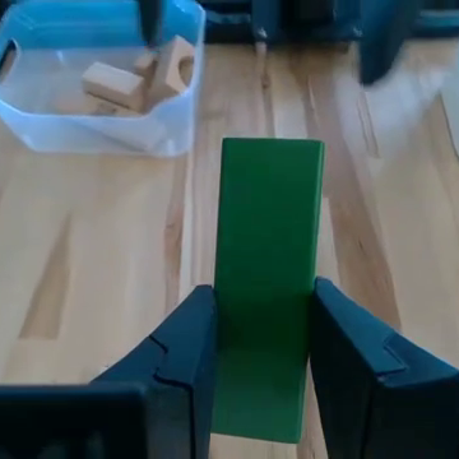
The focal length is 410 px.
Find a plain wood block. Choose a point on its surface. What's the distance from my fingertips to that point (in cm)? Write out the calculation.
Where the fingertips would meet: pixel (259, 300), depth: about 10.9 cm
Plain wood block: pixel (112, 83), depth: about 42.5 cm
Ahead = object depth - fingertip depth = 42.5 - 10.9 = 31.6 cm
Right of the fingertips: about -12.0 cm
Down from the fingertips: about -17.0 cm
Total distance = sqrt(ahead^2 + right^2 + down^2) = sqrt(31.6^2 + (-12.0)^2 + (-17.0)^2) = 37.8 cm
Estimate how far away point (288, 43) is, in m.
0.48
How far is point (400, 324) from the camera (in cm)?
32.3
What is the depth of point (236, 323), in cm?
10.3
